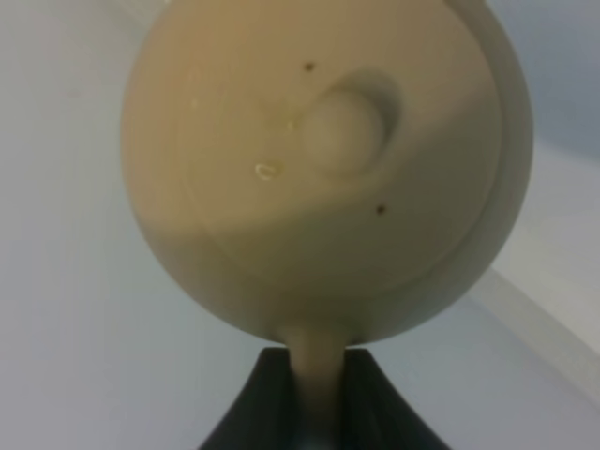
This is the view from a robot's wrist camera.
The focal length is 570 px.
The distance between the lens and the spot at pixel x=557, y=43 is 20.9 cm.
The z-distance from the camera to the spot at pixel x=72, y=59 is 29.2 cm.
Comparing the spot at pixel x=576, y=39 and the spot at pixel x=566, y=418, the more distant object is the spot at pixel x=566, y=418.
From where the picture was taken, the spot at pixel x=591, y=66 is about 20.6 cm away.
